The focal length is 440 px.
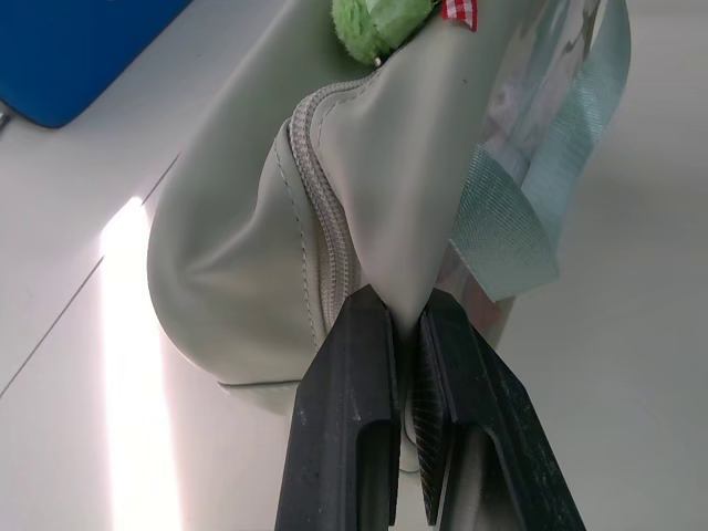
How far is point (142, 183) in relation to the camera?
1.047 feet

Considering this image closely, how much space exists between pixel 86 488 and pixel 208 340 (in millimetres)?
169

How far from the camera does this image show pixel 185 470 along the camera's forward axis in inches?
8.25

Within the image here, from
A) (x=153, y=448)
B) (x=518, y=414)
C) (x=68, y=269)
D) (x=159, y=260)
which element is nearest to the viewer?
(x=518, y=414)

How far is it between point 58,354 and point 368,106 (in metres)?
0.265

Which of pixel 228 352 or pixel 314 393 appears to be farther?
pixel 228 352

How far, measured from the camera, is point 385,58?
0.333ft

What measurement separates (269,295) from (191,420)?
5.99 inches

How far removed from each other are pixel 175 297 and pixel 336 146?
0.054 metres

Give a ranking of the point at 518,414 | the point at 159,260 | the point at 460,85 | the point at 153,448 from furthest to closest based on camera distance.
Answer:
the point at 153,448 → the point at 159,260 → the point at 460,85 → the point at 518,414

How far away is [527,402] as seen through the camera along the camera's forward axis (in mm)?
65

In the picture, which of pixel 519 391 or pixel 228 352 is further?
pixel 228 352

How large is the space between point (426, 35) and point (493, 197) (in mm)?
40

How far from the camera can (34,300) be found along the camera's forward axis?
286mm

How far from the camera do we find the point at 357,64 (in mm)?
121

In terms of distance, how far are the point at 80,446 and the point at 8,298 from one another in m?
0.134

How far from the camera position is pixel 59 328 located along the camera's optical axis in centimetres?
27.0

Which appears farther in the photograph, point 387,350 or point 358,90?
point 358,90

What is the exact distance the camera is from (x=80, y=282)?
28.5cm

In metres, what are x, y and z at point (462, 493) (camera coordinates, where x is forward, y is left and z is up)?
(0.065, -0.016, -0.034)

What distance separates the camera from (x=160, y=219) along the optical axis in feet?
0.346

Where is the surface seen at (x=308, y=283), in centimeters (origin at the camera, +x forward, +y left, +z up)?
(10.0, 1.1, -0.4)

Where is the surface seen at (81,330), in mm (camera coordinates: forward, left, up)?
(265, 168, -39)
